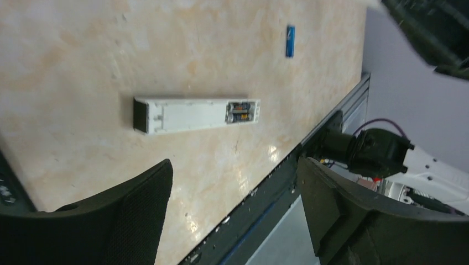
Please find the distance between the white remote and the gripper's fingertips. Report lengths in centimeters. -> roughly 8.8 cm
